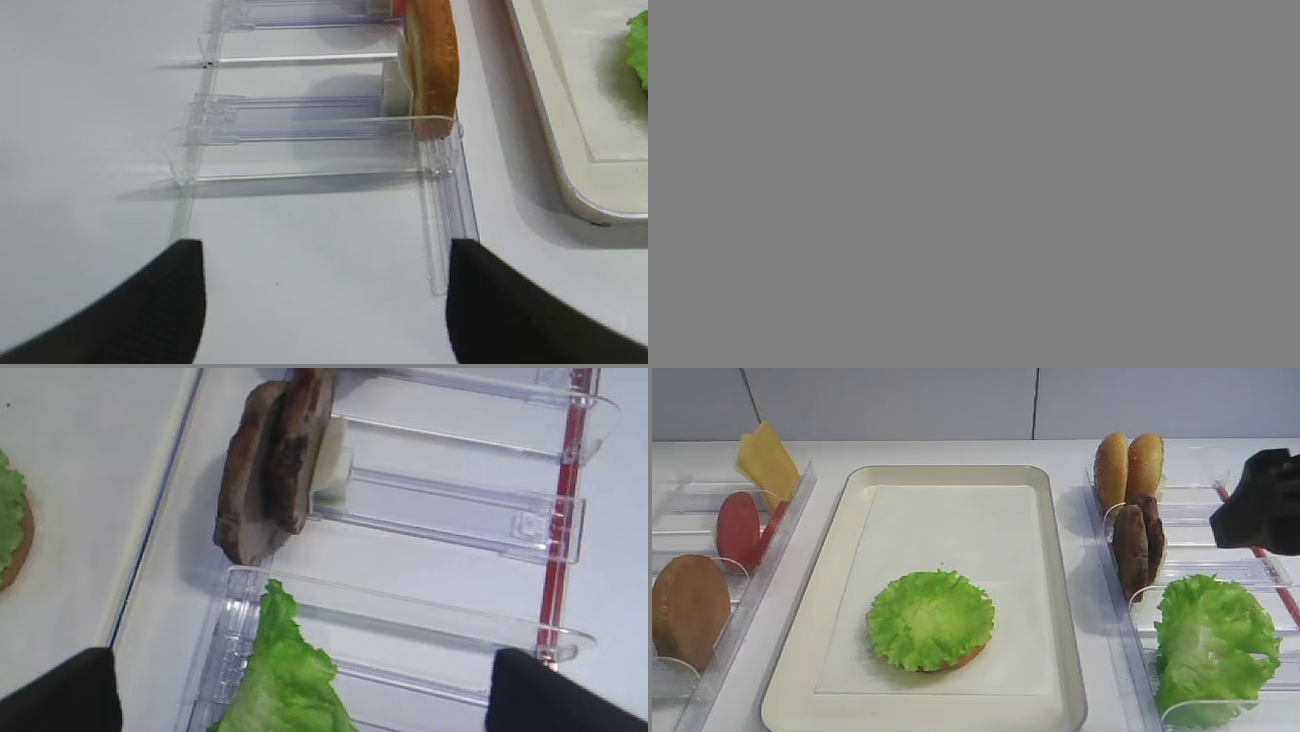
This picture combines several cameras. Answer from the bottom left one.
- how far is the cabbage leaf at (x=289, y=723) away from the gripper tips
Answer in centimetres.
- 9.9 cm
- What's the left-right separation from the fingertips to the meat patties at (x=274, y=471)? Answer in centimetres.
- 1.4 cm left
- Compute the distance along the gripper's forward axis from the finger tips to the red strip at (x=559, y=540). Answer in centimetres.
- 18.2 cm
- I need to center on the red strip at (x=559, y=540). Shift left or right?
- right
